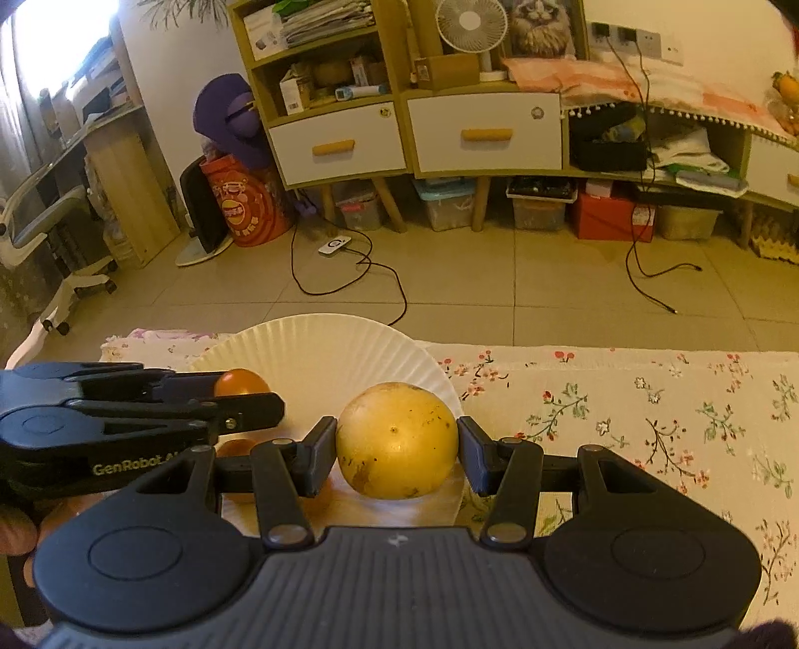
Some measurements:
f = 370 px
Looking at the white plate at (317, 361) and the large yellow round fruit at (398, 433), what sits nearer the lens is the large yellow round fruit.
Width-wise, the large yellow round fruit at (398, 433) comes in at 44 mm.
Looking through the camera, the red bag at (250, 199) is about 1111 mm away.
